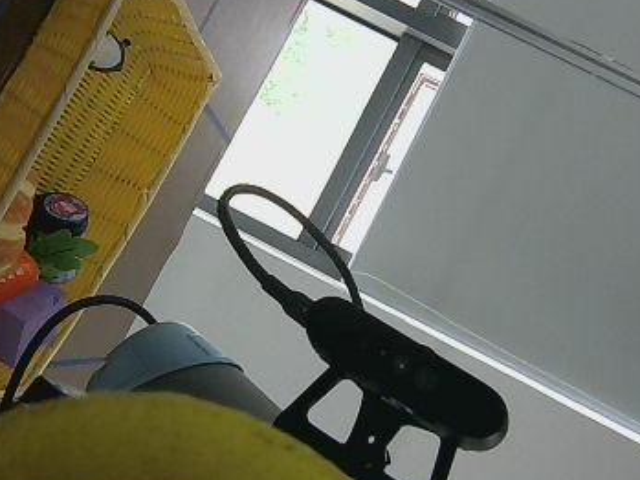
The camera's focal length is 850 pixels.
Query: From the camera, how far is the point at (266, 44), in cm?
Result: 131.0cm
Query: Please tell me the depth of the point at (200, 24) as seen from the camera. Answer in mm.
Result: 1004mm
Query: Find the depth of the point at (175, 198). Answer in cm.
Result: 125.1cm
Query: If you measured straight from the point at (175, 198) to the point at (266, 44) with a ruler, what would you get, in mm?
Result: 279mm
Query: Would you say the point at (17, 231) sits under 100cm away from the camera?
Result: Yes
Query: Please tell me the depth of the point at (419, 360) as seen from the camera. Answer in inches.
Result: 12.6in
